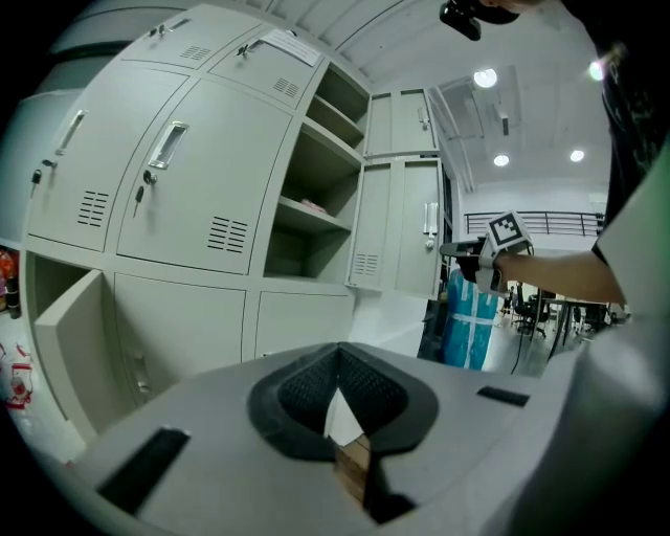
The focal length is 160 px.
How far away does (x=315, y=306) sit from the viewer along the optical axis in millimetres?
405

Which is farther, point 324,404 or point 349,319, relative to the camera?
point 349,319

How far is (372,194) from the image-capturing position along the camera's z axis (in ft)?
1.563

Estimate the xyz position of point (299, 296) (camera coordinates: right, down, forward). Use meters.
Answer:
(-0.086, 0.074, 0.375)

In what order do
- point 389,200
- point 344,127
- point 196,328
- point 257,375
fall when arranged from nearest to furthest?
point 257,375, point 196,328, point 389,200, point 344,127

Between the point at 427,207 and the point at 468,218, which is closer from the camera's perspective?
the point at 427,207

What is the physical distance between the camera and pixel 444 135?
123.52 inches

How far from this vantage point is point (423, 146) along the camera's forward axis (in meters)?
0.407

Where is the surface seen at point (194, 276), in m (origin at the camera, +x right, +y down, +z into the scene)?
(-0.257, 0.019, 0.230)

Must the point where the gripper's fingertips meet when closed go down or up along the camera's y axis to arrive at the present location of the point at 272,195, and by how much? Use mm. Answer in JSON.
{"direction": "up", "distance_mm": 210}

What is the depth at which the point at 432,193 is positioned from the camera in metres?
0.391

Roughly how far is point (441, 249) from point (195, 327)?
565 millimetres

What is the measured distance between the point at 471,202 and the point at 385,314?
7.241 m

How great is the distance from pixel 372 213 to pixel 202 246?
44.6 cm

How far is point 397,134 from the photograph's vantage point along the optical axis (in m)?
0.451

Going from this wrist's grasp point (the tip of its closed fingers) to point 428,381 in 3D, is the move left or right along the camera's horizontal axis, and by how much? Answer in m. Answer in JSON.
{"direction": "right", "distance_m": 0.036}

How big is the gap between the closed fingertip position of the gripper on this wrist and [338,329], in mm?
379

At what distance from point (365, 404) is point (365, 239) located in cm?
43.6

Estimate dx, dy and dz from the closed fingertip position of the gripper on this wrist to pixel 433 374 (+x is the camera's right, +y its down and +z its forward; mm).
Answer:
(42, 1, -47)

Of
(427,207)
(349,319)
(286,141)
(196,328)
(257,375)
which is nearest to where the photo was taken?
(257,375)

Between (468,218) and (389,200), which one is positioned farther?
(468,218)

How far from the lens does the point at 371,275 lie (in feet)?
1.475

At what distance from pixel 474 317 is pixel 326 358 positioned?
1.501 meters

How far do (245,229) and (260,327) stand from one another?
20.9 cm

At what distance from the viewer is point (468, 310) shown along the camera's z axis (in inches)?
41.00

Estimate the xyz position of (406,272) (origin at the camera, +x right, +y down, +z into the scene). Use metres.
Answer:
(0.193, 0.017, 0.407)

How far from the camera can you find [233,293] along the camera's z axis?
0.279 meters
